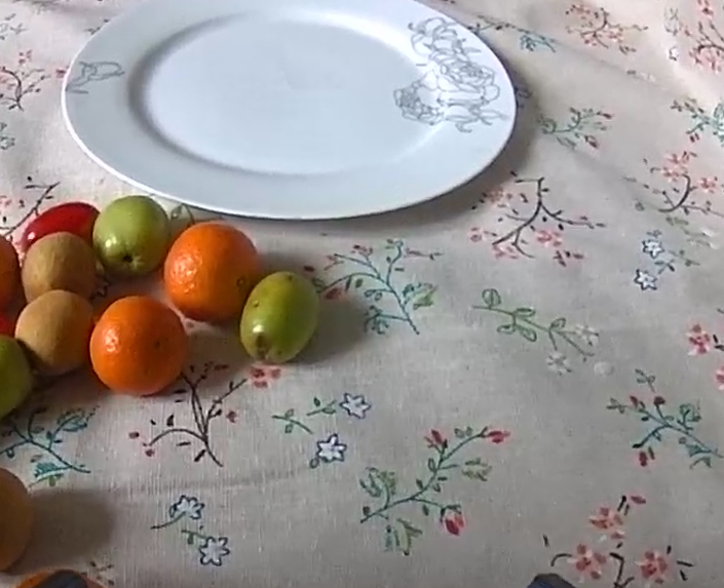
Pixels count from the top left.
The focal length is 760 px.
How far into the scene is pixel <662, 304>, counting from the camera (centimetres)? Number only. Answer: 27.5
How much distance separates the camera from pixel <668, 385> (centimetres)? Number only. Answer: 25.4
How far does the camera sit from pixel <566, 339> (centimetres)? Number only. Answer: 25.9
